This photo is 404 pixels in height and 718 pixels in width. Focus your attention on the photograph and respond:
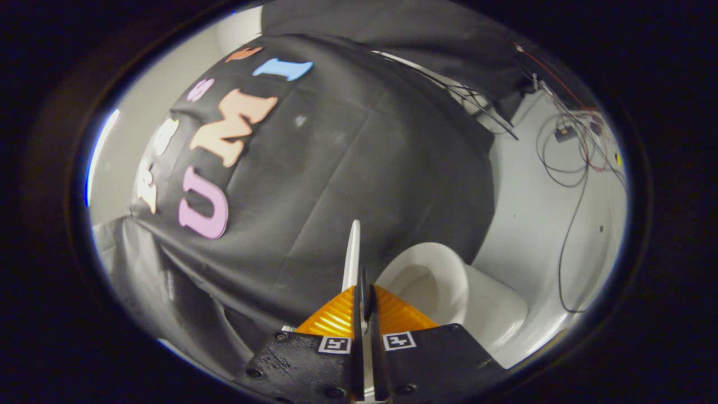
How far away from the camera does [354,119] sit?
558 mm

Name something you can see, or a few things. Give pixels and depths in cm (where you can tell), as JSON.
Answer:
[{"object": "white ceramic toilet bowl", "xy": [449, 280]}, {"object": "black cloth booth wall", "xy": [359, 168], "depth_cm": 56.8}, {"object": "thin white plastic toilet lid", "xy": [353, 252]}]

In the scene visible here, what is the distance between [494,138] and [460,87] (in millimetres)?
433

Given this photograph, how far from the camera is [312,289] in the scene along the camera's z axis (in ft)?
1.874

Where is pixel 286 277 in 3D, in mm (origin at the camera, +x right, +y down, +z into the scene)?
(-279, 295, 562)

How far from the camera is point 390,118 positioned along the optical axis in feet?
1.857

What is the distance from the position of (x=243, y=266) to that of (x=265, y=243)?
173 mm

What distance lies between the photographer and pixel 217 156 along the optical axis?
52.0cm

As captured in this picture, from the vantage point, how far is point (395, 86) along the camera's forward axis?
56.4 cm

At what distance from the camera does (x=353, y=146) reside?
1.849 feet

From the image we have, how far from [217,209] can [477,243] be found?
1.046 metres

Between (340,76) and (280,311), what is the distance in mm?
1089

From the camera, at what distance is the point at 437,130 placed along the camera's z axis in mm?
598

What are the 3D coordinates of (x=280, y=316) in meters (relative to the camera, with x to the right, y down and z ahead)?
(-0.316, 0.480, 0.501)

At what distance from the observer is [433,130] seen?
59.5cm
